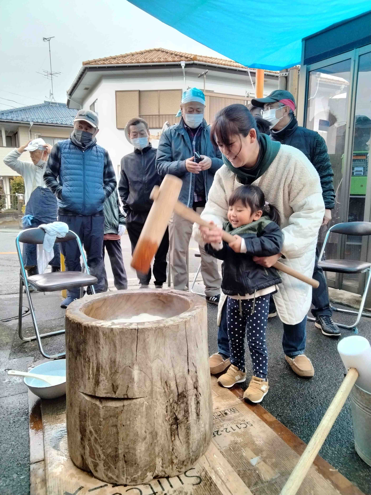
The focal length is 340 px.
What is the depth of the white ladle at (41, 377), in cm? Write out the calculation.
Edge pixels: (8, 374), (66, 381)
Physical size ≈ 35.7 cm
Apparent size = √((66 − 8)² + (381 − 374)²) = 58 px
Distance from the camera = focal length × physical size ÷ apparent size = 340 × 35.7 ÷ 58 = 209.3 cm
